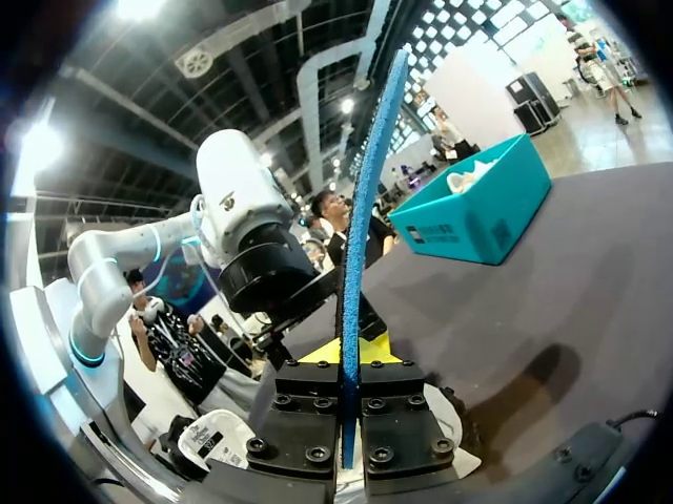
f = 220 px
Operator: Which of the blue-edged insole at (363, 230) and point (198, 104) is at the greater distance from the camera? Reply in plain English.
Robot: Point (198, 104) is further away.
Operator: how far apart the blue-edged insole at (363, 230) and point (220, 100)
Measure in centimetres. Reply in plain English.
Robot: Around 589.2 cm.
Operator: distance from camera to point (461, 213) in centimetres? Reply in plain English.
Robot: 32.7 cm from the camera.
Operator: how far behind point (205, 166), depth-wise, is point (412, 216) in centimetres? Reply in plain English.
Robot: Depth difference is 27.0 cm.
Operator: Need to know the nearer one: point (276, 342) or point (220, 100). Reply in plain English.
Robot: Point (276, 342) is in front.
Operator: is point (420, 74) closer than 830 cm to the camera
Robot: Yes
